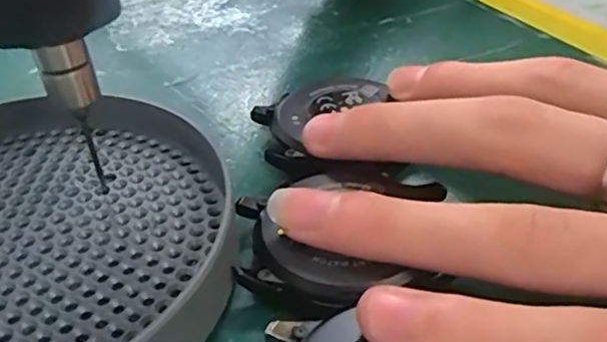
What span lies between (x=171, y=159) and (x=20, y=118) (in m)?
0.05

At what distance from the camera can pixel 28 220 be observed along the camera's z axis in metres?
0.15

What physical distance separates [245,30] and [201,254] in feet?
0.48

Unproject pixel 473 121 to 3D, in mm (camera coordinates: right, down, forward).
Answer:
(38, -11, 141)

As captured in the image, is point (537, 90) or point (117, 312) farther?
point (537, 90)

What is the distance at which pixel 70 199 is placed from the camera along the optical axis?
162 millimetres

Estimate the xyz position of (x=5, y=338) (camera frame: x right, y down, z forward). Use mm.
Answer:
(-64, 36, 125)

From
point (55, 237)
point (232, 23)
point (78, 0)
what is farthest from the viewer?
point (232, 23)

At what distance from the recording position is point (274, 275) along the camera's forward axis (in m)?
0.14

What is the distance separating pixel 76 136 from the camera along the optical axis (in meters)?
0.19

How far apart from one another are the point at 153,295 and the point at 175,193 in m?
0.04

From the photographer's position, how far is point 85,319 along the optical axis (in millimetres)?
129

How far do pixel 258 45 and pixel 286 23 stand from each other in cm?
2.2

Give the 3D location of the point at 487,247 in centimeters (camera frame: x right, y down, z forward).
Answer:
(3.6, 1.5, 12.2)

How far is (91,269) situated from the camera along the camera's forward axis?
141 millimetres

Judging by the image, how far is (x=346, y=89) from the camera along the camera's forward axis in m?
0.19

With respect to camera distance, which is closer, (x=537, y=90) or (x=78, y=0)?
(x=78, y=0)

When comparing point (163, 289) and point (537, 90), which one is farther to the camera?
point (537, 90)

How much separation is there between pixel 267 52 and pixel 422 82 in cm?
8.5

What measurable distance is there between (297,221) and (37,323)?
0.202ft

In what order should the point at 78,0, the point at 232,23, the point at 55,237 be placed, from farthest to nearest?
the point at 232,23 > the point at 55,237 > the point at 78,0

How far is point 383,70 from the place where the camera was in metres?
0.23

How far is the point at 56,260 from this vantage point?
143 mm
